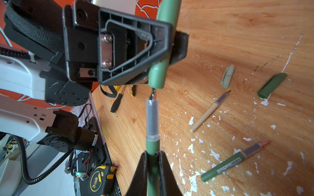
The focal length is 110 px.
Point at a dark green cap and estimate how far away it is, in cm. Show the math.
Location: (272, 85)
Opposite edges: (260, 97), (282, 72)
Span in pixels = √((282 - 260)² + (97 - 72)²) = 33 px
Real span ≈ 6.1 cm
Depth = focal length × real span / span in pixels = 110 × 6.1 / 33 = 20.3 cm
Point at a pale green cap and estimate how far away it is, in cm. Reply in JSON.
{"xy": [157, 74], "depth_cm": 8.2}
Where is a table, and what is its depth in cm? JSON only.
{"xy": [238, 33], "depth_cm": 31.5}
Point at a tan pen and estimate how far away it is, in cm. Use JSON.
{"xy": [209, 111], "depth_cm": 24.3}
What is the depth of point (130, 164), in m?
0.28
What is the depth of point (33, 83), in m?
0.16
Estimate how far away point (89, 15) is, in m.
0.10
